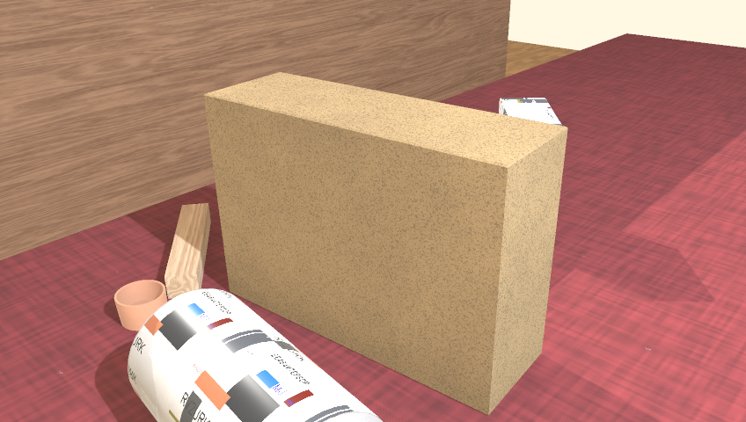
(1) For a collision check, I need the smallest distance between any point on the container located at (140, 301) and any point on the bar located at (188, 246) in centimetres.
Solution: 0.7 centimeters
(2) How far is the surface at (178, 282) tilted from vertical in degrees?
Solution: 0°
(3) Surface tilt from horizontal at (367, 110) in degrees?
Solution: 0°
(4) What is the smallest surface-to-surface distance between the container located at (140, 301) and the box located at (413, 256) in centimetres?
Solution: 4.0 centimeters
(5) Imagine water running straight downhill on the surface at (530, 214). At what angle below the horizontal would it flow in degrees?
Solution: 90°
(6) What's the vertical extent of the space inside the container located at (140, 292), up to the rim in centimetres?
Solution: 1.4 centimeters
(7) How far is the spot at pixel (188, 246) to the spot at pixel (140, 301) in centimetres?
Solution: 5.5 centimeters
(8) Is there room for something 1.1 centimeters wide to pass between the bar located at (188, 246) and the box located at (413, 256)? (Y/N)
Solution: Y
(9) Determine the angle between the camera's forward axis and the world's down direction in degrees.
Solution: 64°
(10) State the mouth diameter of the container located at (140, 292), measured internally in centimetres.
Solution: 2.8 centimeters
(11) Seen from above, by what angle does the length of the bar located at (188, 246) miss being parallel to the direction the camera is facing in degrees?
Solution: 8°
